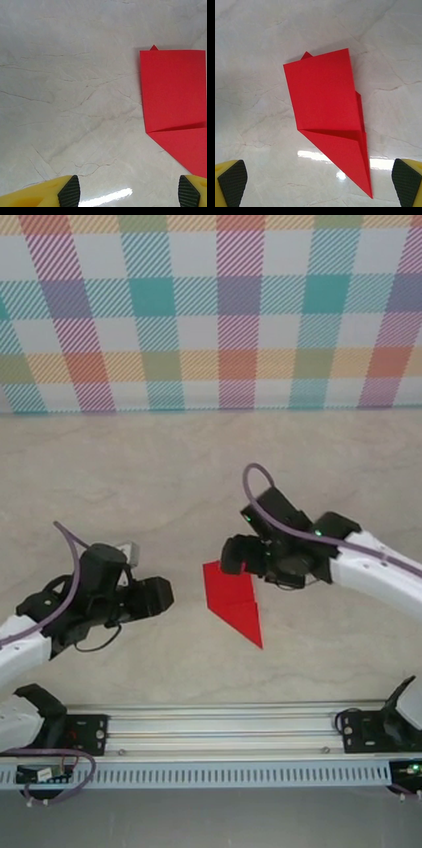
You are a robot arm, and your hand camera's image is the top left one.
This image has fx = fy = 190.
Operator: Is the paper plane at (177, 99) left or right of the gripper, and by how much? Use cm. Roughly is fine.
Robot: 7cm right, more or less.
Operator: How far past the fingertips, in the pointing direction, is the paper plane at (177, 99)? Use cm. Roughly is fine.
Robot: Something like 16cm.
